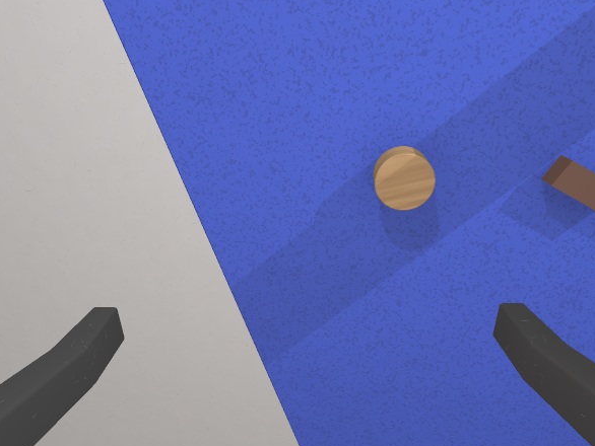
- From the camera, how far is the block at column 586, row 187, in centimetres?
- ~25.5 cm.
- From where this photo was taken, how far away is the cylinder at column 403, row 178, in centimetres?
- ~26.2 cm.
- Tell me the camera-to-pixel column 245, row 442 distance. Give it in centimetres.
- ~158.2 cm.
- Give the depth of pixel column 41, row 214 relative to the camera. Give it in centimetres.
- ~127.9 cm.
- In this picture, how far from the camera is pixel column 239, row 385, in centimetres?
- ~146.1 cm.
